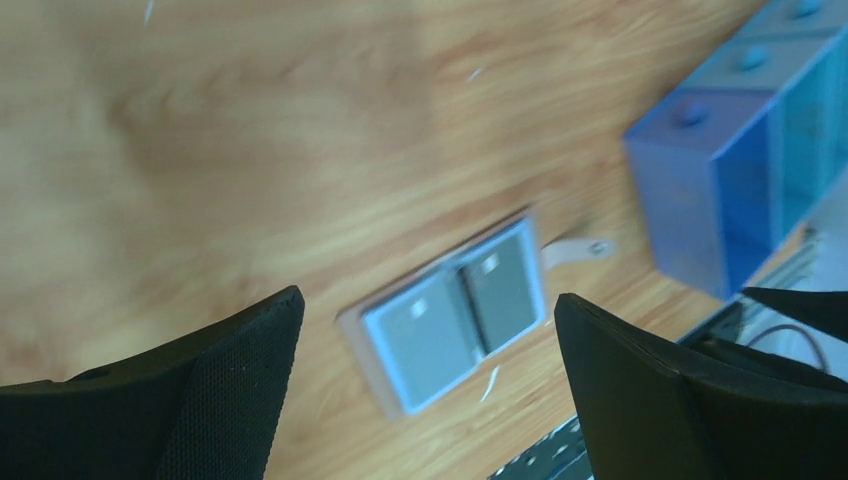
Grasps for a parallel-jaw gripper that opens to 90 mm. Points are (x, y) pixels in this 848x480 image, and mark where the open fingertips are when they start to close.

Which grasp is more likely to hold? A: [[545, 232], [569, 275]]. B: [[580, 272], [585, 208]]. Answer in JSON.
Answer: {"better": "B", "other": "slips"}

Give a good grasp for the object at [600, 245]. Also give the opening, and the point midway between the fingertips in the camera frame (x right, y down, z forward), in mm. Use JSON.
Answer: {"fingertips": [[572, 224], [578, 265]], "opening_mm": 41, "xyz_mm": [115, 1, 346]}

